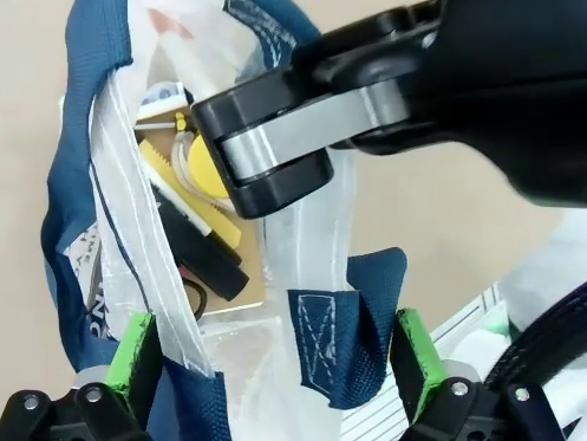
Do you think the surface at (x=272, y=109) or the surface at (x=136, y=323) is closer to the camera? -> The surface at (x=272, y=109)
Depth of the surface at (x=252, y=318) from the viewer? -> About 41.3 cm
Determine whether the surface at (x=250, y=338) is located at a distance greater than 19 cm from the camera. -> Yes
distance camera the surface at (x=2, y=30) -> About 29.6 cm
Camera distance of the surface at (x=240, y=101)? -> About 8.9 cm
Straight-line distance, the surface at (x=240, y=101) to the surface at (x=252, y=318)? -> About 34.8 cm
